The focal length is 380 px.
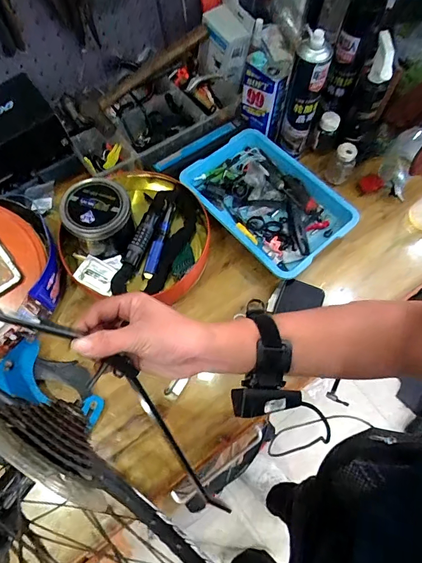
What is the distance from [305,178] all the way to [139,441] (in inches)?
23.77

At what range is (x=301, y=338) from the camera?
38.5 cm

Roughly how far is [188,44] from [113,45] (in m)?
0.16

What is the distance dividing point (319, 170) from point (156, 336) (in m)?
0.72

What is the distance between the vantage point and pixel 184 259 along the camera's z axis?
2.379ft

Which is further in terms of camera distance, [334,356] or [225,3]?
[225,3]

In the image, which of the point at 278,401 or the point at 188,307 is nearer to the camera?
the point at 278,401

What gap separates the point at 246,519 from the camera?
125.1 centimetres

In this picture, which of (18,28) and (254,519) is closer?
(18,28)

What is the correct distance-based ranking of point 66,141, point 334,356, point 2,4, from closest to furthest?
1. point 334,356
2. point 2,4
3. point 66,141

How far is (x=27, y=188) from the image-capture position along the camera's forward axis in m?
0.77

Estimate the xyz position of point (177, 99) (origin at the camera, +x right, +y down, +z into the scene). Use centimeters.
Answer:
(-7.7, -41.3, 85.3)

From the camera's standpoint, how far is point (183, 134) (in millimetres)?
835

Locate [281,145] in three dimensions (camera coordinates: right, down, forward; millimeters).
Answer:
(156, -302, 838)

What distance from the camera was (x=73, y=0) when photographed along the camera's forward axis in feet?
2.20

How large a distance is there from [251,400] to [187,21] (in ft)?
2.61

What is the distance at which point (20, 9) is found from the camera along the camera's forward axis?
0.66m

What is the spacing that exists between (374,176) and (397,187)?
0.205ft

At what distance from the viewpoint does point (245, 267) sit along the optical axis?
0.76m

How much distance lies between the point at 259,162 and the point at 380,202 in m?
0.29

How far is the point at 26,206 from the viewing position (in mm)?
739

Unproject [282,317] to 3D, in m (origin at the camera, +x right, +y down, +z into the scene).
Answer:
(0.076, 0.038, 0.398)

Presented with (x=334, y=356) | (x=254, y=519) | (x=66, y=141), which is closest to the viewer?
(x=334, y=356)
